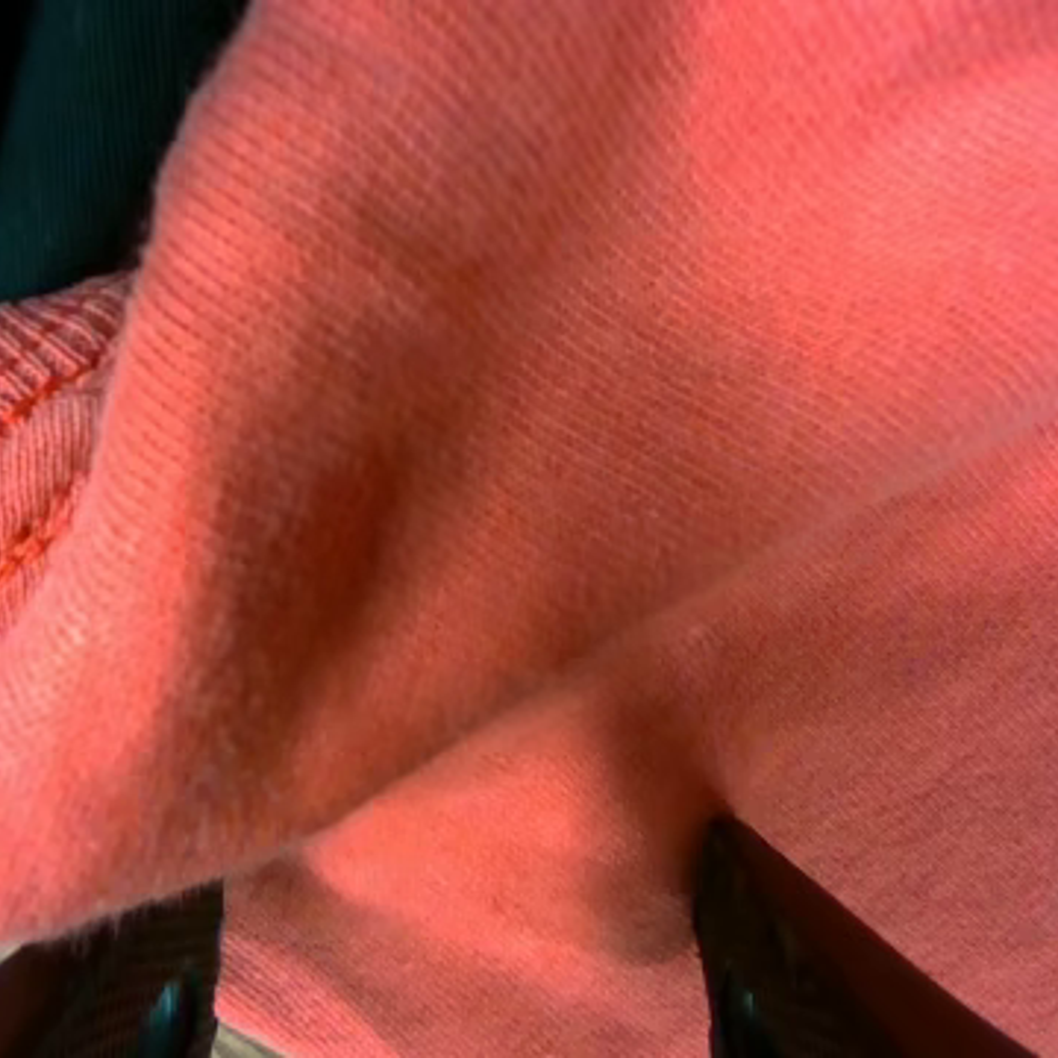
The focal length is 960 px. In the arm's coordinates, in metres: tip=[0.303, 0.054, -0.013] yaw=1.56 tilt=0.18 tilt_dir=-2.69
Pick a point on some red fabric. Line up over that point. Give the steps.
Red fabric: pixel (706, 427)
Where the gripper would land: (460, 867)
Gap right in the picture ≈ 0.019 m
Gap up in the picture ≈ 0.047 m
Picture right, in the arm's axes = (cos(yaw), sin(yaw)) = (cos(1.56), sin(1.56)) = (0.011, 1.000)
Picture up, in the arm's axes = (-sin(yaw), cos(yaw)) = (-1.000, 0.011)
Move = gap right × picture right + gap up × picture up = 0.019 × (0.011, 1.000) + 0.047 × (-1.000, 0.011) = (-0.047, 0.020) m
Target = tip + move = (0.303, 0.054) + (-0.047, 0.020) = (0.256, 0.074) m
Distance to move = √((-0.047)² + 0.020²) = 0.051 m
Already lined up (within 0.02 m)? 0.051 ≥ 0.02, so no
